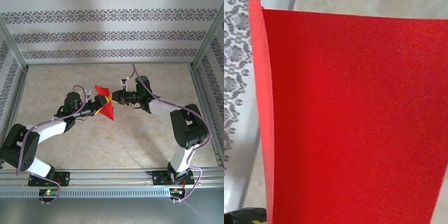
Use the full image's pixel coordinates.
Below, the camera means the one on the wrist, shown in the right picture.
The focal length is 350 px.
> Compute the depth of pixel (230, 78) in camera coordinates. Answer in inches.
~26.3 inches
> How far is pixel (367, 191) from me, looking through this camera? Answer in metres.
~0.117 metres
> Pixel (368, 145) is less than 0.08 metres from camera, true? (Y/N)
N
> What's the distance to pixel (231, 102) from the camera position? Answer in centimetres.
~67.7 centimetres
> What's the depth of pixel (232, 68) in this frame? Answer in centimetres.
~66.5 centimetres
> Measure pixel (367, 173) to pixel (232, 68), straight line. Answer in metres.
~0.596 metres
